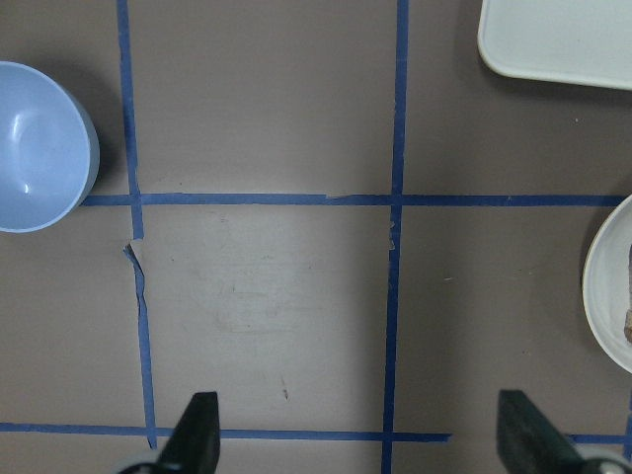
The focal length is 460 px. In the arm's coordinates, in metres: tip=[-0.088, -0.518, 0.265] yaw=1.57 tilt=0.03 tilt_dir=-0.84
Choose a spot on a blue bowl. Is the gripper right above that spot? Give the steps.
Blue bowl: at (49, 143)
Where the gripper would land: (341, 261)
Error right in the picture ≈ -0.261 m
Error up in the picture ≈ 0.115 m
Picture right, in the arm's axes = (cos(yaw), sin(yaw)) = (cos(1.57), sin(1.57)) = (0.001, 1.000)
Picture up, in the arm's axes = (-sin(yaw), cos(yaw)) = (-1.000, 0.001)
Move = error right × picture right + error up × picture up = -0.261 × (0.001, 1.000) + 0.115 × (-1.000, 0.001) = (-0.115, -0.261) m
New position = tip + move = (-0.088, -0.518) + (-0.115, -0.261) = (-0.203, -0.779) m
Distance to move = √((-0.115)² + (-0.261)²) = 0.285 m
Lined up (within 0.02 m)? 0.285 ≥ 0.02, so no
